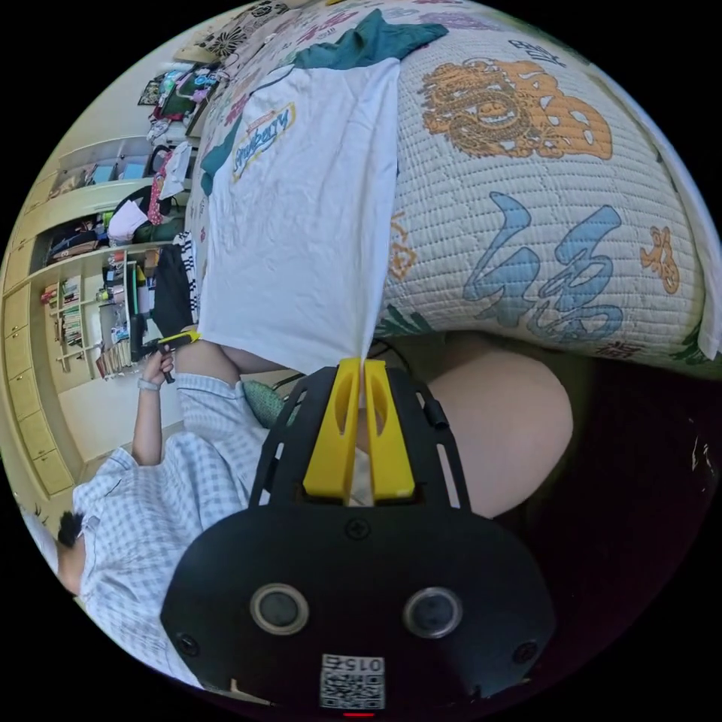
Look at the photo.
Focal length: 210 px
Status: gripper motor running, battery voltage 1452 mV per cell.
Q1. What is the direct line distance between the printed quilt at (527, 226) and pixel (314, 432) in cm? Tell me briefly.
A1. From the printed quilt at (527, 226) to pixel (314, 432) it is 18.8 cm.

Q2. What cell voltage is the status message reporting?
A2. The status message reports 1452 mV per cell.

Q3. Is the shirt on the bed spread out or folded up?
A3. It is spread out mostly flat on the bed.

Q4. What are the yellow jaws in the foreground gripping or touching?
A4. The hem of the white shirt

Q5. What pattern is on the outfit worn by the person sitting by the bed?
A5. Blue and white checks

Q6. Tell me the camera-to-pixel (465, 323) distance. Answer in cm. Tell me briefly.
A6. The depth of pixel (465, 323) is 19.9 cm.

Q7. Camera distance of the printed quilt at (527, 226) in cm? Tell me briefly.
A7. From the viewpoint of this photo, the printed quilt at (527, 226) is 10.4 cm away.

